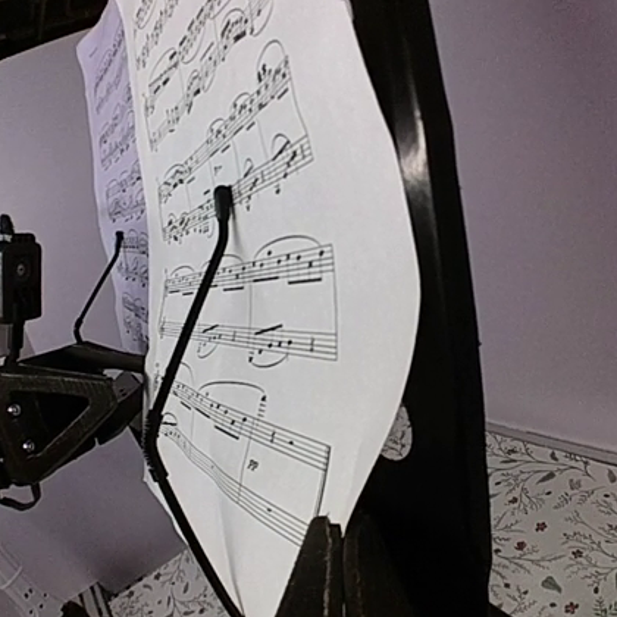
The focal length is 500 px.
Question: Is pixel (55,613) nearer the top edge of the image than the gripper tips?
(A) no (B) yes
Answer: A

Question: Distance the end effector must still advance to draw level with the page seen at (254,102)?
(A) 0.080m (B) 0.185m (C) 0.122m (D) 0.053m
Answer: A

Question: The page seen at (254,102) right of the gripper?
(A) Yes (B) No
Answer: B

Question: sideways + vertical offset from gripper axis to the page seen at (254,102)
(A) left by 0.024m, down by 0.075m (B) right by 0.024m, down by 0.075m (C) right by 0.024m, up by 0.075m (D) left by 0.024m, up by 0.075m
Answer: D

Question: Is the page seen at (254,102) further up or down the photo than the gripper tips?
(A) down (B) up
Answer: B

